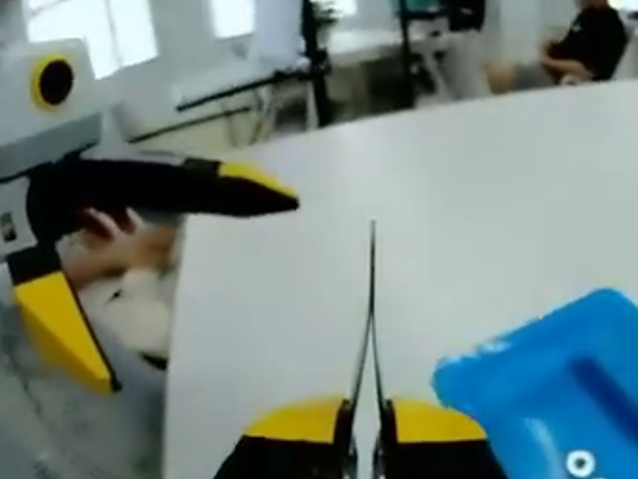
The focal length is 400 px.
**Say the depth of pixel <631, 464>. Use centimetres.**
14.1 cm

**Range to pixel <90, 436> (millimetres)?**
205 mm

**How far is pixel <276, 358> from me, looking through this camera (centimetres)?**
27.8 cm

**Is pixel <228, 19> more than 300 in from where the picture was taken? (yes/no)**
no

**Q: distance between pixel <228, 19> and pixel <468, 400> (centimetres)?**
418.9 cm

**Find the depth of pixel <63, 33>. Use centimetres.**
331.7 cm

